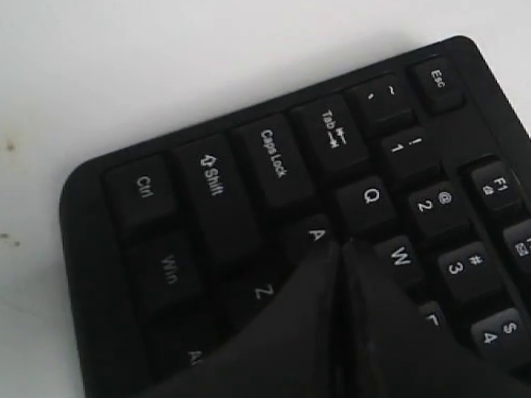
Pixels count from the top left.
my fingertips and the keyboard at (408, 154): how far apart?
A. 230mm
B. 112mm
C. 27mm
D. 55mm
D
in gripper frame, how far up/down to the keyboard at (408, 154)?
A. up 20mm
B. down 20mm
A
